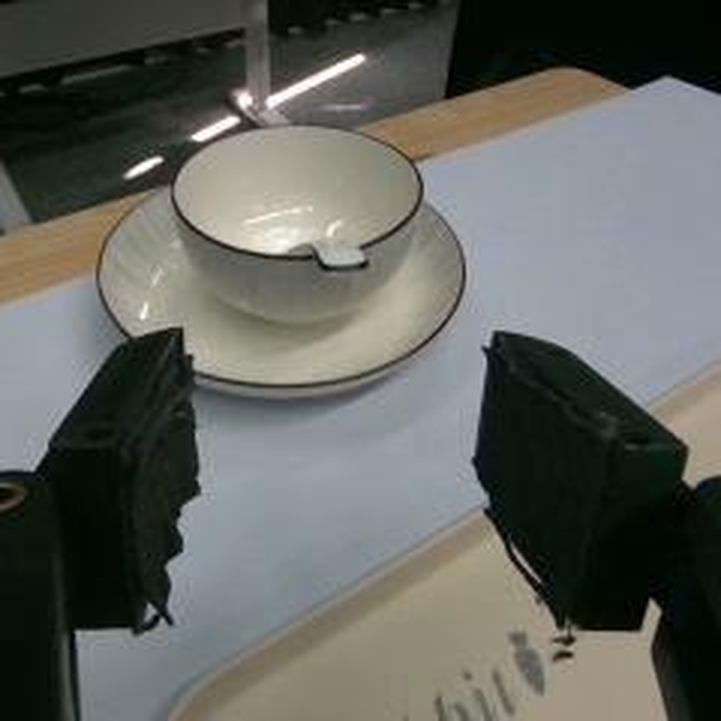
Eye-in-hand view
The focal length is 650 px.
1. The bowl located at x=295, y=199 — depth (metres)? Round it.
approximately 0.34 metres
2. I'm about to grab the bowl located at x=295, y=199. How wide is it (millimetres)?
approximately 98 millimetres
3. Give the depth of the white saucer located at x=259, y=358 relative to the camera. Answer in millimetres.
approximately 309 millimetres
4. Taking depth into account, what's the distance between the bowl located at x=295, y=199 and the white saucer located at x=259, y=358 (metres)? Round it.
approximately 0.09 metres
